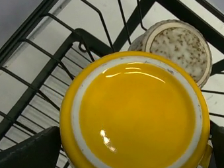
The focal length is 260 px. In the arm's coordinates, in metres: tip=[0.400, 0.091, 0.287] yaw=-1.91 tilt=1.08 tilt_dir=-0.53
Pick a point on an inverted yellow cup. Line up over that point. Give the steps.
Inverted yellow cup: at (134, 120)
Where the gripper would land: (133, 144)
Offset right in the image: about -0.005 m
Offset up in the image: about 0.011 m
Image right, in the arm's axes = (cos(yaw), sin(yaw)) = (cos(-1.91), sin(-1.91)) = (-0.333, -0.943)
Image up, in the arm's axes = (-sin(yaw), cos(yaw)) = (0.943, -0.333)
Move = offset right * image right + offset up * image up = -0.005 * (-0.333, -0.943) + 0.011 * (0.943, -0.333) = (0.012, 0.001) m
Goal = tip + move = (0.400, 0.091) + (0.012, 0.001) = (0.412, 0.092) m
Distance to move = sqrt(0.012^2 + 0.001^2) = 0.012 m
Lined up to begin with (within 0.02 m)? 0.012 < 0.02, so yes
